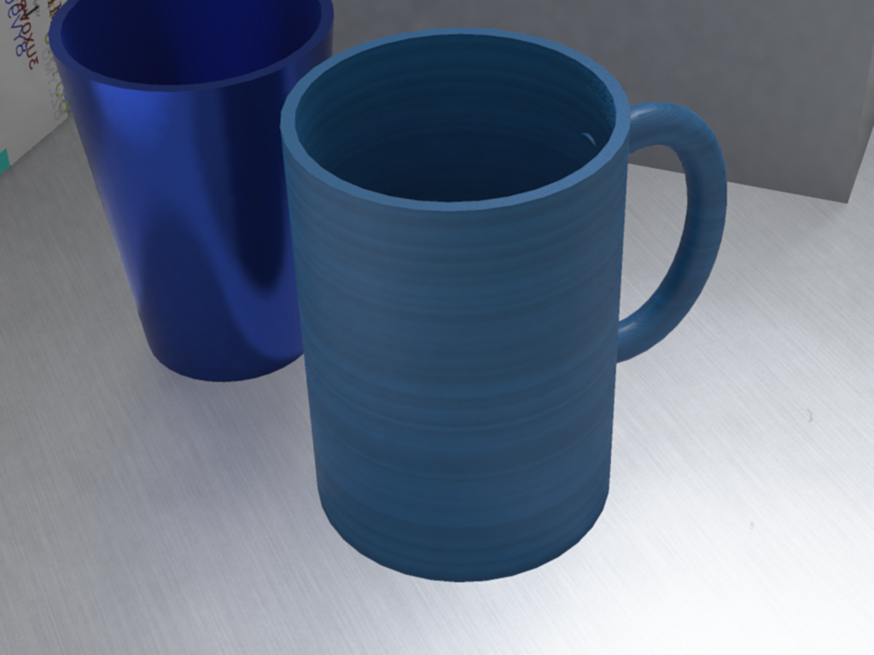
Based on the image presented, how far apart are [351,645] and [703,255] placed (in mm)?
128

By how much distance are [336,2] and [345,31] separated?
0.010 m

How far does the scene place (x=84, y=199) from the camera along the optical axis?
50.8 cm

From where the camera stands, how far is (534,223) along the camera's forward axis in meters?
0.316

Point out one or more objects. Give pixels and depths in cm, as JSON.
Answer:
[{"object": "mug", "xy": [474, 295], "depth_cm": 32.4}]

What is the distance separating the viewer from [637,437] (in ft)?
1.359

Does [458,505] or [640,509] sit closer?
[458,505]

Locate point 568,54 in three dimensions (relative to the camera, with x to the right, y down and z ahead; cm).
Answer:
(2.9, -6.1, 35.7)

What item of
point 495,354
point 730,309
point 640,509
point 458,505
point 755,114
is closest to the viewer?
point 495,354

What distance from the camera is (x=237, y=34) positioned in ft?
1.409

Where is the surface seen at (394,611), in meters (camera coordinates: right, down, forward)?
(-0.010, 0.066, 0.371)

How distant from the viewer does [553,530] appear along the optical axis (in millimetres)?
375

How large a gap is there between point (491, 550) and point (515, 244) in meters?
0.087

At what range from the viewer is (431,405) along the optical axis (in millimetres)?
343

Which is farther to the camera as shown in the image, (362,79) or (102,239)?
(102,239)

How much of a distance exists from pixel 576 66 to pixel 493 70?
0.023 meters

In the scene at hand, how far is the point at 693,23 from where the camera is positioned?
477 millimetres

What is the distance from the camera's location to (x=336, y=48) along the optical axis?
1.740 feet
